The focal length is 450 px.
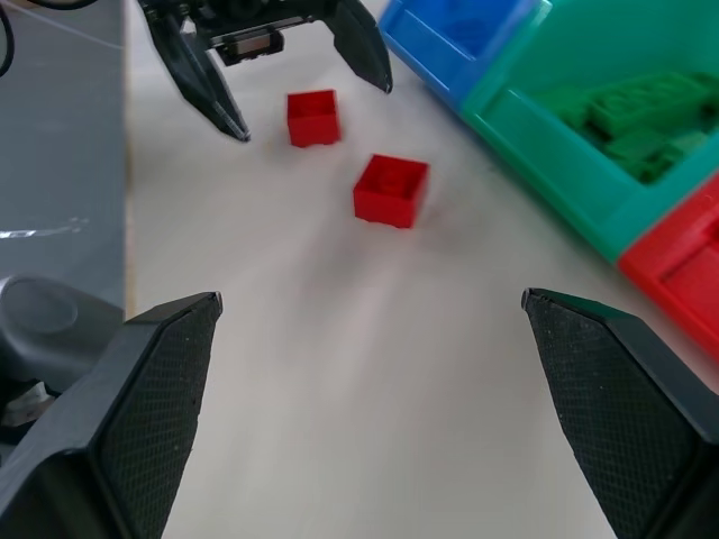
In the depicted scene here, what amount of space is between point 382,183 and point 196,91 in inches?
3.99

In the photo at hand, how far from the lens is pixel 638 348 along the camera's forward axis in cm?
6.9

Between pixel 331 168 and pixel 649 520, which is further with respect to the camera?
pixel 331 168

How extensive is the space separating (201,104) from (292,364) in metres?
0.12

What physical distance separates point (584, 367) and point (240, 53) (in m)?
0.24

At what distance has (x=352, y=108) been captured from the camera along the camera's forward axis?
1.070 feet

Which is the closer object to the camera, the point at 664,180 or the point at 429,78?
the point at 664,180

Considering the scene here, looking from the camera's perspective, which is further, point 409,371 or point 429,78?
point 429,78

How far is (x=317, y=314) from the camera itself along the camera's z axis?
0.21m

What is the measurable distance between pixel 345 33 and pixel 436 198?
0.10 m

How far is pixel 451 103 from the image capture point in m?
0.26

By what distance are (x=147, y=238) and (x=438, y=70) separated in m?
0.20

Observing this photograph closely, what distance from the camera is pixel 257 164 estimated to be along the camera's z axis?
29.5 centimetres

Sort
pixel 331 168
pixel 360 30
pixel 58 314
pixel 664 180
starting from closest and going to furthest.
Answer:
pixel 664 180 → pixel 360 30 → pixel 331 168 → pixel 58 314

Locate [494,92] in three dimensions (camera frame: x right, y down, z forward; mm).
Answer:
(74, -92, 233)

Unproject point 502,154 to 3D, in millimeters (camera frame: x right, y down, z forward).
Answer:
(77, -59, 230)

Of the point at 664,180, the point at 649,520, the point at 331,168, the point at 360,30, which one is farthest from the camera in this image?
the point at 331,168

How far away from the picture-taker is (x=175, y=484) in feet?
0.24

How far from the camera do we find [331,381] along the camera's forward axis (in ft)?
0.62

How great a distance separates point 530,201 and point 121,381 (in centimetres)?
22.8

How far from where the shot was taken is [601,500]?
0.07 metres

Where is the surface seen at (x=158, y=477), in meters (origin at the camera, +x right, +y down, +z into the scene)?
(-0.030, 0.032, 0.068)

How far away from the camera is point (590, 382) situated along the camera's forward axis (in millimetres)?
77
